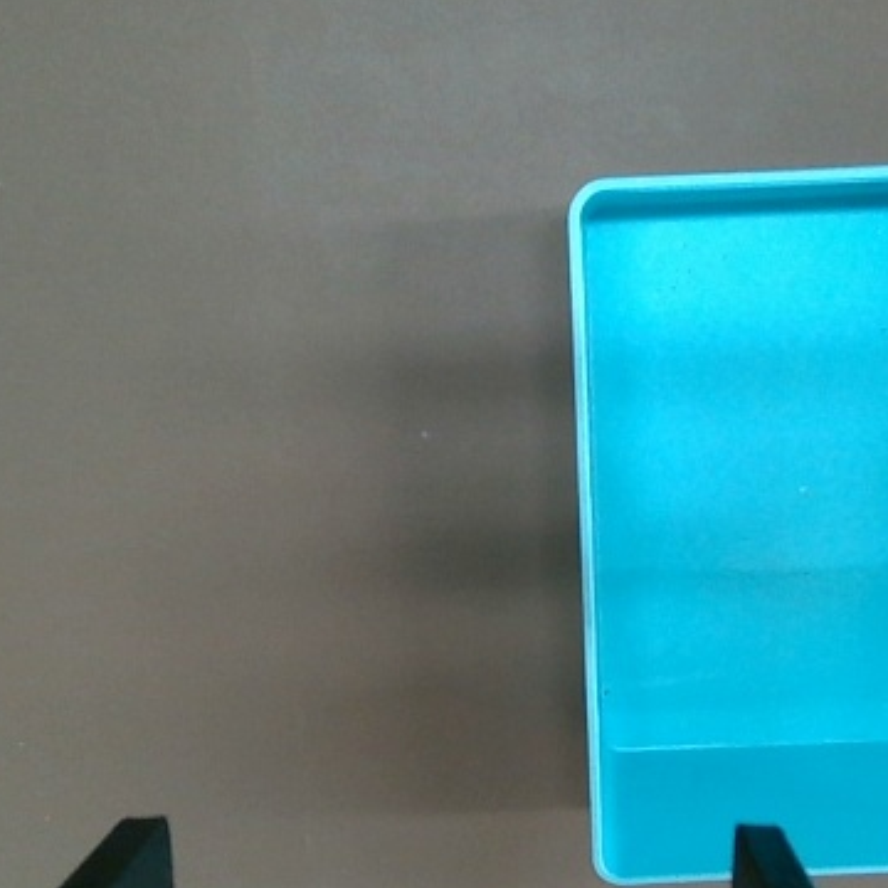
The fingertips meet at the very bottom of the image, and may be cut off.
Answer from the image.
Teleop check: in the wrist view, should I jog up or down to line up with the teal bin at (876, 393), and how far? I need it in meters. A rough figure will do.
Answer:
up by 0.08
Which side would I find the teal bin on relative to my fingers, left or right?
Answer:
right
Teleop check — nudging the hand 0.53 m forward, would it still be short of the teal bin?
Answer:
no
